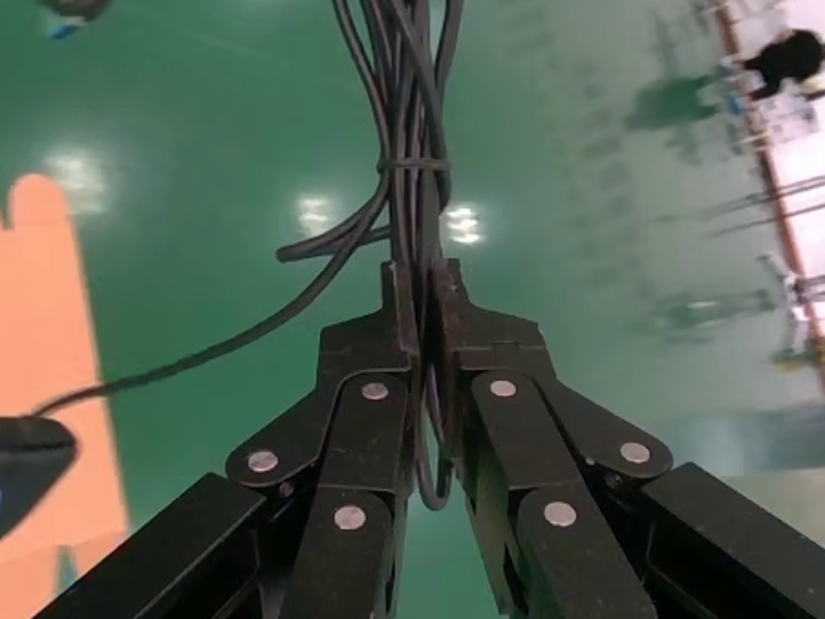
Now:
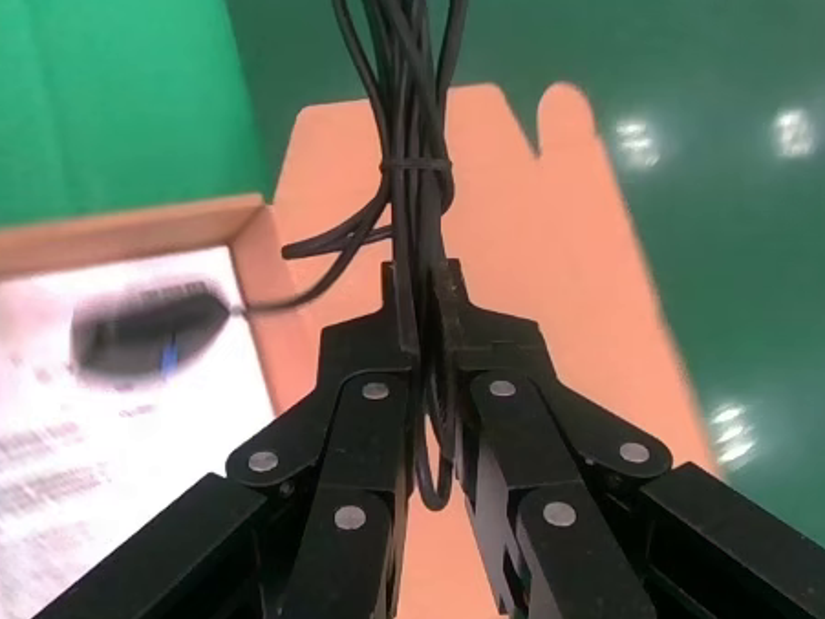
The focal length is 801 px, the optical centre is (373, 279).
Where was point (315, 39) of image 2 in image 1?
out of view
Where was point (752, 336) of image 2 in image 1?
[179, 400]
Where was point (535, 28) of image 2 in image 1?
[42, 128]
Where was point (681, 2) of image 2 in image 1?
[191, 130]
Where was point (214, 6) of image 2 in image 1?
out of view
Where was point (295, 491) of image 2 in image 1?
on the gripper
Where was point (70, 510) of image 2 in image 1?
out of view
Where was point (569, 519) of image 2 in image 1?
on the gripper
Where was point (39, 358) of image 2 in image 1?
out of view
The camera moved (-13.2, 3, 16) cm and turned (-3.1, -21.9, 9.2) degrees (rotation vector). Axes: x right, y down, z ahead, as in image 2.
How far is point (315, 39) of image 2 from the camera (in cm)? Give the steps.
Same point in image 1: out of view, so can't triangulate
Depth by eye ~ 45.9 cm
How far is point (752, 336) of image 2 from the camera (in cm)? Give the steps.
Same point in image 1: (179, 400)
Lens distortion: small
Corrected for the turn = (179, 400) rotated by (3.1, 21.9, -9.2) degrees = (507, 359)
Disparity in x = 507 - 752 = -245 px
Pixels from centre = 507 - 373 = 134 px
Depth = (focal length * move right - pixels from centre * move ahead) / disparity = (801 * (-13.2) - 134 * 16) / (-245) = (-10573.2 - 2144) / (-245) = -12717.2 / (-245) = 51.9 cm
